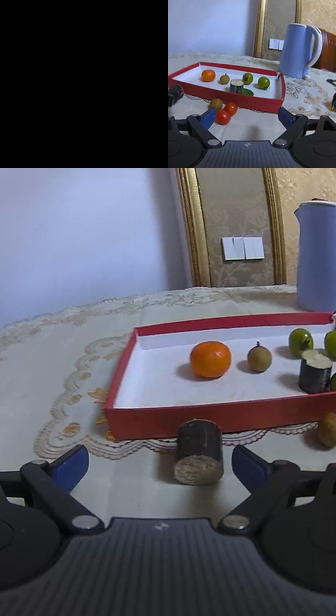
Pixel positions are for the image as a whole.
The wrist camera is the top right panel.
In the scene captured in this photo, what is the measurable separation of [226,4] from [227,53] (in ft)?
1.613

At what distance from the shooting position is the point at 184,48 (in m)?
1.004

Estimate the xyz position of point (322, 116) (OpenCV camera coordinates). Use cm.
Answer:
(6.1, 2.8, 8.2)

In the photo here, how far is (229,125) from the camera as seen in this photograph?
187mm

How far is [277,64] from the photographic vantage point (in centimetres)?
64.7

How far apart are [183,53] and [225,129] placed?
2.602 ft

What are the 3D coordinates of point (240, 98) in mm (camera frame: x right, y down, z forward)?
(-22, 30, 227)

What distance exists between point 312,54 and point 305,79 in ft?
0.379

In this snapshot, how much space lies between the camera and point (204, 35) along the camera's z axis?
0.976 meters

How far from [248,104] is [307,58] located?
1.121 feet

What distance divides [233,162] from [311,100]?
1.016 ft

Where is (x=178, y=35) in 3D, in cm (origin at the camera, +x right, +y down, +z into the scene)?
(-77.5, -51.3, 94.2)

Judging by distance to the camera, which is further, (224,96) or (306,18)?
(306,18)

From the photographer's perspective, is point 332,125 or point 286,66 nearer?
point 332,125

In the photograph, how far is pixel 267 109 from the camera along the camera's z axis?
0.750 ft

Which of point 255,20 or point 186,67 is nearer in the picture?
point 186,67

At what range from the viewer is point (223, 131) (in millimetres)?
172

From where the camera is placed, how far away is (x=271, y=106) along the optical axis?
0.224 meters

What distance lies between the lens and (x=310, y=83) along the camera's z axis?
0.417m

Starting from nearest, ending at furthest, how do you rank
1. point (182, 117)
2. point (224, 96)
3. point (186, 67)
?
point (182, 117), point (224, 96), point (186, 67)

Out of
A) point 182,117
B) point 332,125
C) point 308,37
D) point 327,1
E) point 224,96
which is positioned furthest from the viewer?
point 327,1

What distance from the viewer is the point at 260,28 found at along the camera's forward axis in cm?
88.7

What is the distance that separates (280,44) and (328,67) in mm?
557
